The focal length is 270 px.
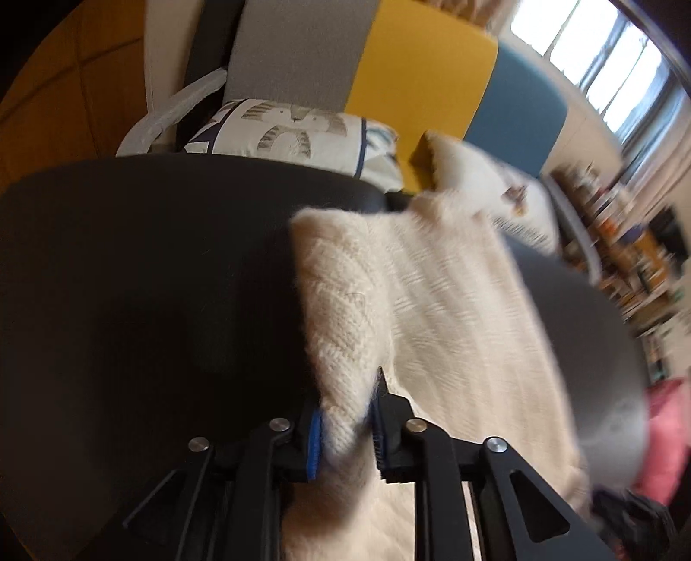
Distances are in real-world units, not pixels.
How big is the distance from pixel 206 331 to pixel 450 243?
24.1cm

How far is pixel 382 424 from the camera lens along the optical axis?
0.084 metres

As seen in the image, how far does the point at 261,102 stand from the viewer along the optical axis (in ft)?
1.736

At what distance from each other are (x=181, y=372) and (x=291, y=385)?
0.291ft

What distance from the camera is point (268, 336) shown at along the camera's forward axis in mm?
206

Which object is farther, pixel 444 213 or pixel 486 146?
pixel 486 146

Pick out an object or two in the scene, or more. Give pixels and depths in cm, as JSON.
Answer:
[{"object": "cream knit sweater", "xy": [454, 302], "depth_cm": 22.3}, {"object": "round black bench", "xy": [142, 277], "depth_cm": 19.7}]

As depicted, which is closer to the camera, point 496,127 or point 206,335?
point 206,335

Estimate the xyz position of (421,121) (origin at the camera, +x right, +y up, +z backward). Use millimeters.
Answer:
(236, 550, -650)

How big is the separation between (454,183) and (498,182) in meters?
0.155

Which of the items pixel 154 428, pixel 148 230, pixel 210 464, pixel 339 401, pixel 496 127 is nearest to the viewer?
pixel 210 464

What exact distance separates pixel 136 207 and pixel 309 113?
507 mm

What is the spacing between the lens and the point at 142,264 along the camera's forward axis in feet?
0.664

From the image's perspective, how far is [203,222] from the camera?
23.9 cm

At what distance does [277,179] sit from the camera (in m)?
0.292

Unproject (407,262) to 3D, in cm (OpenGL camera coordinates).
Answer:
(5.6, 3.5, -23.1)

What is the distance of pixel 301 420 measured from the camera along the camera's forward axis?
8.7 cm

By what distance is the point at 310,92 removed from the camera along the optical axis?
590 millimetres
